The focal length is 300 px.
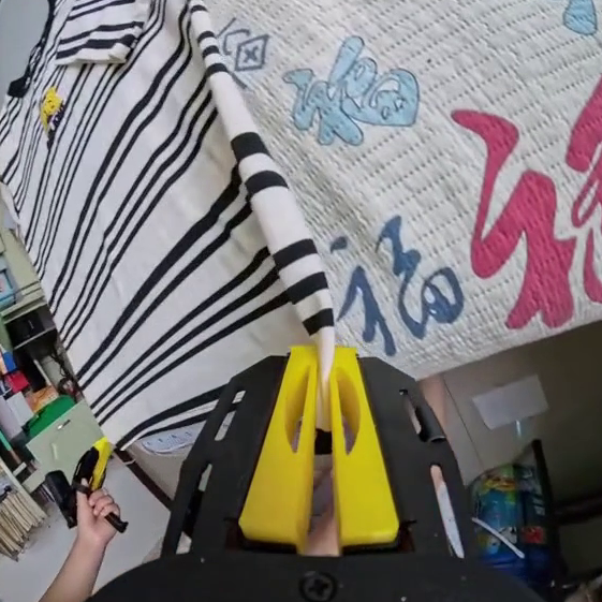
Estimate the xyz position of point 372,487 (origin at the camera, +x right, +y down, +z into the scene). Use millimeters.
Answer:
(16, 42, 59)

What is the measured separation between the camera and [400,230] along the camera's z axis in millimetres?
189

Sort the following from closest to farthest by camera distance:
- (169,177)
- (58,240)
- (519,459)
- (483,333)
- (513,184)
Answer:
(513,184) < (483,333) < (169,177) < (58,240) < (519,459)

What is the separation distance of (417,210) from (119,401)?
0.493 m

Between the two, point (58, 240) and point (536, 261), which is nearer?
point (536, 261)

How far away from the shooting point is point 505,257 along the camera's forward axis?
0.163 m

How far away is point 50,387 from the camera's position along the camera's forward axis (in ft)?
5.459

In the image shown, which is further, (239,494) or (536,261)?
(536,261)

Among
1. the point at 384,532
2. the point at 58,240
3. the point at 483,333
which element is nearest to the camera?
the point at 384,532

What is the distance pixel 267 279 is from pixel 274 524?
0.193 metres

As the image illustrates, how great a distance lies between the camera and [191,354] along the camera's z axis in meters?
0.305

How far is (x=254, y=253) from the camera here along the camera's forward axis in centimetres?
23.3

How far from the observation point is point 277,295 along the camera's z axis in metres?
0.235

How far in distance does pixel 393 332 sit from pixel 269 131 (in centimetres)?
17.0

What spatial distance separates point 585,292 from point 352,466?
0.201 metres

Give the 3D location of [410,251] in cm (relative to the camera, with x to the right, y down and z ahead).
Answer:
(7.0, -3.4, 19.0)

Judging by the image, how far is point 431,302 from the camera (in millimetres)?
195

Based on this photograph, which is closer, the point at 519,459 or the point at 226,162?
the point at 226,162

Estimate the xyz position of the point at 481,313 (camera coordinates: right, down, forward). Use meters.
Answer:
(0.121, 0.005, 0.183)

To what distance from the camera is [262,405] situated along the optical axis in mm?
86

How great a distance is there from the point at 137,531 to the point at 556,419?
275.3cm

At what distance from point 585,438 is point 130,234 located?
1121mm

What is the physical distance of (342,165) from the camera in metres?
0.191
